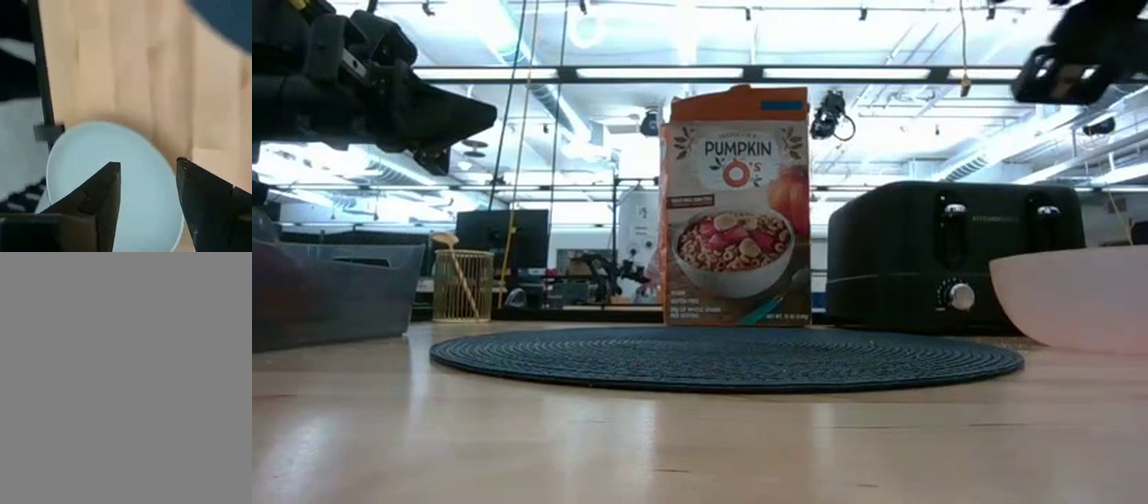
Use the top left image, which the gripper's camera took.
Comparing the spot at pixel x=192, y=17 with the spot at pixel x=58, y=136, the nearer to the camera is the spot at pixel x=192, y=17.
From the lens, the pale-blue plate at pixel x=144, y=186 is about 28 cm away.
The spot at pixel x=180, y=167 has a depth from the camera of 10 cm.
Along the camera's viewing axis, the spot at pixel x=179, y=94 is 24 cm out.
The spot at pixel x=55, y=13 lies at roughly 29 cm from the camera.
